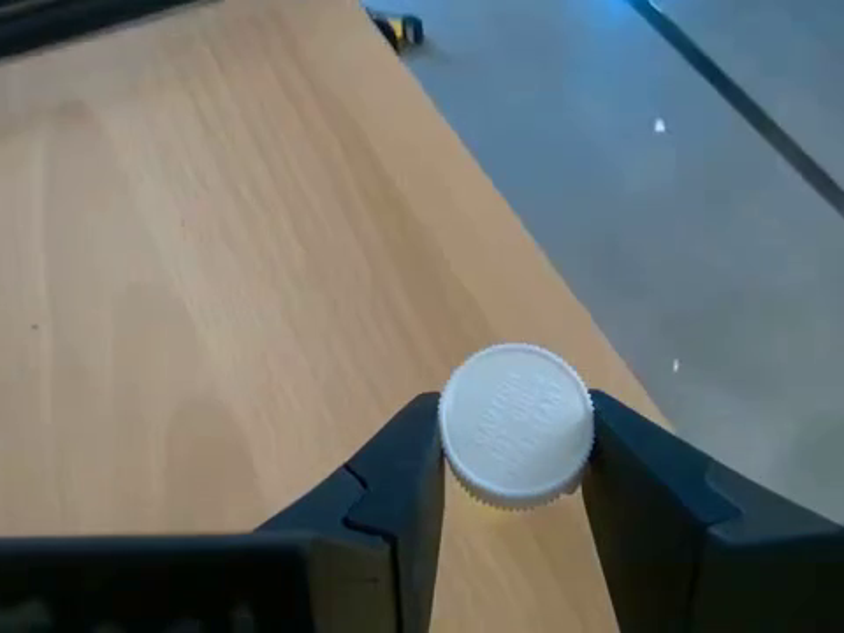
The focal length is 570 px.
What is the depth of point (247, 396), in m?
0.177
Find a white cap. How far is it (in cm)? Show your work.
Pixel: (516, 424)
Opposite edges: (516, 343), (516, 507)
Span in the image = 507 − 343 = 164 px
Real span ≈ 2.7 cm
Distance from the camera = focal length × real span / span in the image = 570 × 2.7 / 164 = 9.4 cm
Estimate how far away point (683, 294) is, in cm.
136.7
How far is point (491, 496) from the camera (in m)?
0.089
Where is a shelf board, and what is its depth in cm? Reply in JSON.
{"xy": [152, 264], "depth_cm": 19.2}
